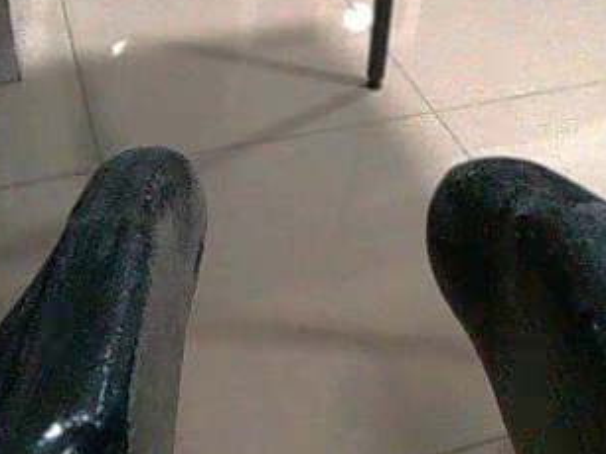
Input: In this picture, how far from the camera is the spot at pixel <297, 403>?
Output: Approximately 0.897 m.
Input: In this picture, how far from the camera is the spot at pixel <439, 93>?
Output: Approximately 1.277 m.
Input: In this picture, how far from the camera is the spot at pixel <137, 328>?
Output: Approximately 0.066 m.
